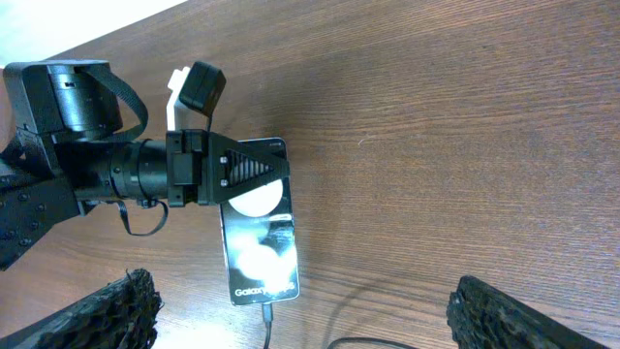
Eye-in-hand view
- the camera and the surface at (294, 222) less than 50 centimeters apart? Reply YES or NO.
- YES
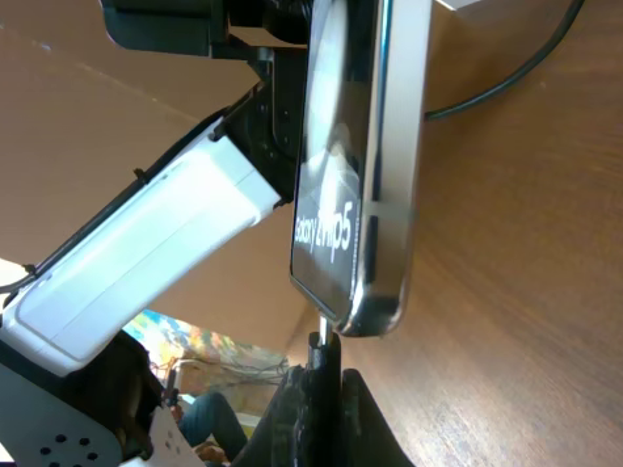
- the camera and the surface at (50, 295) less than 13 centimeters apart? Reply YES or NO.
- NO
